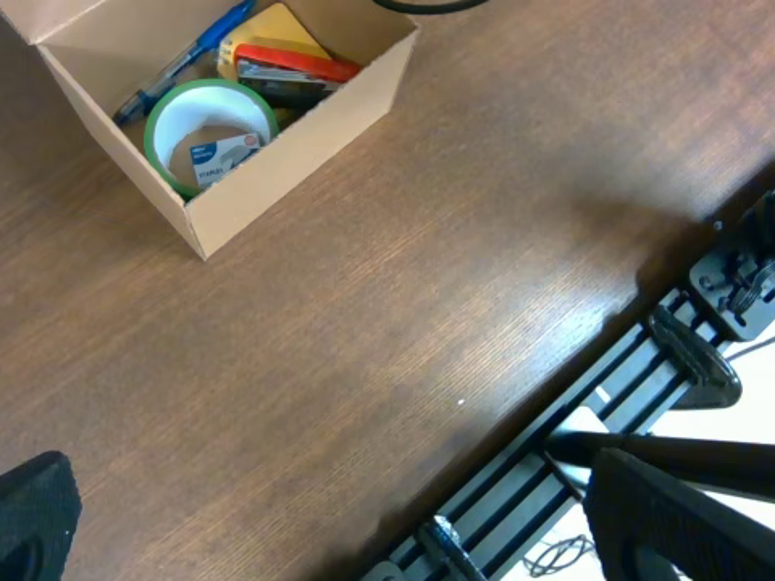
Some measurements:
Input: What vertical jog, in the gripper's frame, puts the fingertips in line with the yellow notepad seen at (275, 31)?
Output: up by 7.5 centimetres
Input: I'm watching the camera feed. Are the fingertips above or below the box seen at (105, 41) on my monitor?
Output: below
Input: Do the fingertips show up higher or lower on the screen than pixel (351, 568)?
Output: higher
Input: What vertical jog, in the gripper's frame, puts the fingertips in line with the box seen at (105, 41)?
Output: up by 7.0 centimetres
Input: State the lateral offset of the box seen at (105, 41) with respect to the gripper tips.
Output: left by 14.8 centimetres
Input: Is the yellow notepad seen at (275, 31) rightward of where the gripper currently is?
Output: no
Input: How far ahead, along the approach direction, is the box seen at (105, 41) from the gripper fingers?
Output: 29.8 centimetres
